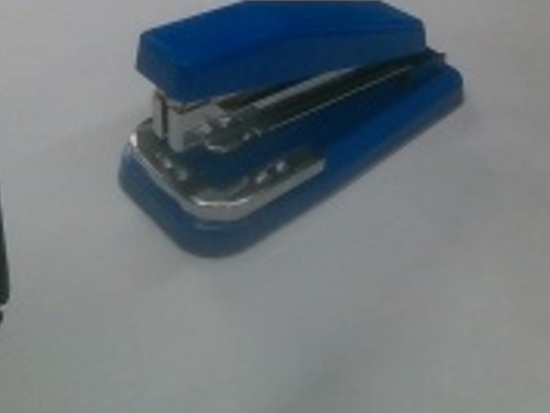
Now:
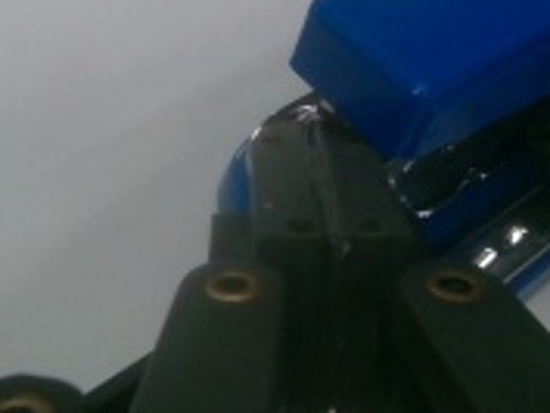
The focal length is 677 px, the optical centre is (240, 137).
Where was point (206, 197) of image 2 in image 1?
[112, 171]
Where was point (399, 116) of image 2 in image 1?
[180, 80]
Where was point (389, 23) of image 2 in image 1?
[179, 41]
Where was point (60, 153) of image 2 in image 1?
[23, 154]
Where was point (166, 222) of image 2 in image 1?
[86, 184]
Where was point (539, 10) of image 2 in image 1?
[259, 33]
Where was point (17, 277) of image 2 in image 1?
out of view
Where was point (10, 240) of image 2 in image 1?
out of view
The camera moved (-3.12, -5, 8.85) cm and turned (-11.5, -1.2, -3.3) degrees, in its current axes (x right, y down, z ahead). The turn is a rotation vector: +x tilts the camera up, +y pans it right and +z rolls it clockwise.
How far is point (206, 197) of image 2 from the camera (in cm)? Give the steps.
Same point in image 1: (112, 171)
Lens distortion: small
Corrected for the turn = (112, 171) rotated by (11.5, 1.2, 3.3) degrees = (128, 27)
Disparity in y = 27 - 197 = -170 px
Pixels from centre = 27 - 137 = -110 px
Depth = (focal length · move down - pixels from centre · move ahead) / disparity = (677 · (-5) - (-110) · 8.85) / (-170) = (-3385 - (-973.5)) / (-170) = -2411.5 / (-170) = 14.2 cm
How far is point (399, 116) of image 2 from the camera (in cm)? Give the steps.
Same point in image 1: (180, 80)
Lens distortion: small
Corrected for the turn = (180, 80) rotated by (11.5, 1.2, 3.3) degrees = (200, -64)
Disparity in x = 200 - 399 = -199 px
Pixels from centre = 200 - 240 = -40 px
Depth = (focal length · move right - pixels from centre · move ahead) / disparity = (677 · (-3.12) - (-40) · 8.85) / (-199) = (-2112.24 - (-354)) / (-199) = -1758.24 / (-199) = 8.8 cm
